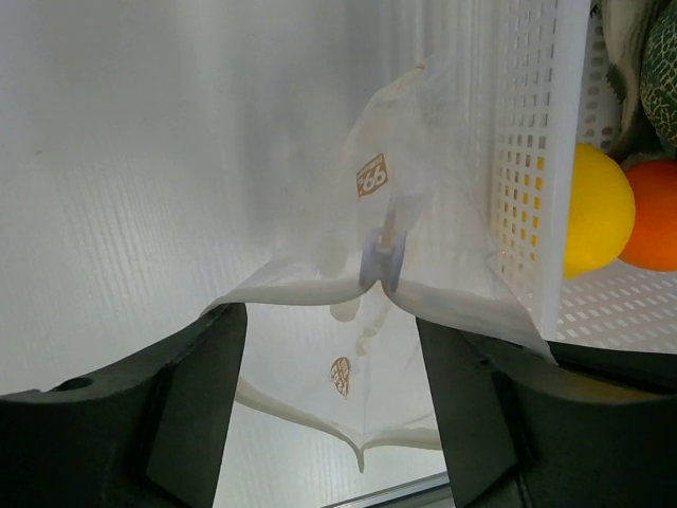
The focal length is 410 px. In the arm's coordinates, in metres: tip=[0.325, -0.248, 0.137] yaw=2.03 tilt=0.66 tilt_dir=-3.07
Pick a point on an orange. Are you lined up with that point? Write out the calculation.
Orange: at (652, 246)
Going straight down, the gripper lands at: (282, 239)
Offset right in the picture ≈ 0.233 m
Offset up in the picture ≈ -0.001 m
Picture right, in the arm's axes = (cos(yaw), sin(yaw)) = (cos(2.03), sin(2.03)) = (-0.443, 0.896)
Picture up, in the arm's axes = (-sin(yaw), cos(yaw)) = (-0.896, -0.443)
Move = offset right × picture right + offset up × picture up = 0.233 × (-0.443, 0.896) + (-0.001) × (-0.896, -0.443) = (-0.102, 0.209) m
Goal = tip + move = (0.325, -0.248) + (-0.102, 0.209) = (0.223, -0.039) m
Distance to move = √((-0.102)² + 0.209²) = 0.233 m
Lined up (within 0.02 m)? 0.233 ≥ 0.02, so no
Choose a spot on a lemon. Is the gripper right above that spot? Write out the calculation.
Lemon: at (603, 200)
Going straight down, the gripper lands at: (282, 239)
Offset right in the picture ≈ 0.181 m
Offset up in the picture ≈ 0.030 m
Picture right, in the arm's axes = (cos(yaw), sin(yaw)) = (cos(2.03), sin(2.03)) = (-0.443, 0.896)
Picture up, in the arm's axes = (-sin(yaw), cos(yaw)) = (-0.896, -0.443)
Move = offset right × picture right + offset up × picture up = 0.181 × (-0.443, 0.896) + 0.030 × (-0.896, -0.443) = (-0.107, 0.149) m
Goal = tip + move = (0.325, -0.248) + (-0.107, 0.149) = (0.218, -0.099) m
Distance to move = √((-0.107)² + 0.149²) = 0.183 m
Lined up (within 0.02 m)? 0.183 ≥ 0.02, so no
